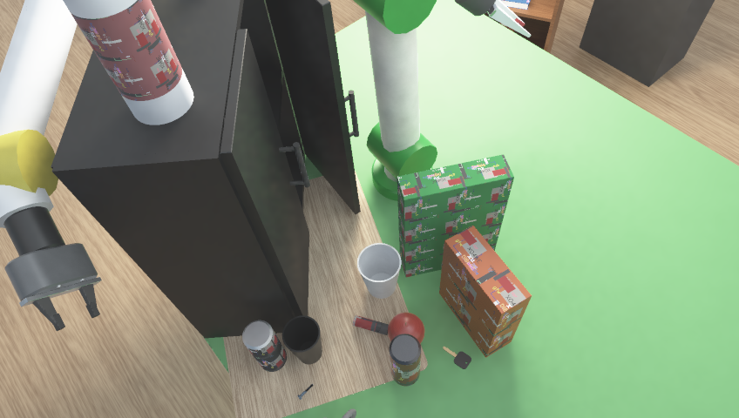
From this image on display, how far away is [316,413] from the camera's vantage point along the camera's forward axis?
0.966 metres

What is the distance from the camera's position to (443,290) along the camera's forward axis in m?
1.045

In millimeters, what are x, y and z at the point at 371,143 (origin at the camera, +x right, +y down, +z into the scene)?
(5, -142, 1152)

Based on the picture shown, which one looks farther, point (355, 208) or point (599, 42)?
point (599, 42)

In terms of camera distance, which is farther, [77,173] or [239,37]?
[239,37]

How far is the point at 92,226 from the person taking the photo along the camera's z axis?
2.126m

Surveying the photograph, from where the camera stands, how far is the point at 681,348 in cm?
98.7

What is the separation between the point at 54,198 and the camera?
221.8 centimetres

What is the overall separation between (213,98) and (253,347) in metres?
0.445

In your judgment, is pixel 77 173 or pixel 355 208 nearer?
pixel 77 173

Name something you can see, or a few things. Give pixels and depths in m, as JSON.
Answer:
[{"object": "box", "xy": [481, 291], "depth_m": 0.857}, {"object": "cup", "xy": [303, 338], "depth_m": 1.023}, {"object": "can", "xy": [405, 359], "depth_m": 0.874}, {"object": "key", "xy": [459, 358], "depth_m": 1.000}]

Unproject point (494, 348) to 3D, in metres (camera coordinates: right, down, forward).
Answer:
(0.230, 0.257, 0.981)

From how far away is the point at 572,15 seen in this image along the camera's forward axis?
2648mm

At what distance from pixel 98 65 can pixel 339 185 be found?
574mm

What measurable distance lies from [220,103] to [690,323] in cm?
93.6

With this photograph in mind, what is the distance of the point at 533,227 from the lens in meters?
1.149

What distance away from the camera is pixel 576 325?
3.361 ft

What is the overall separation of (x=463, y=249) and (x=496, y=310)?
0.114m
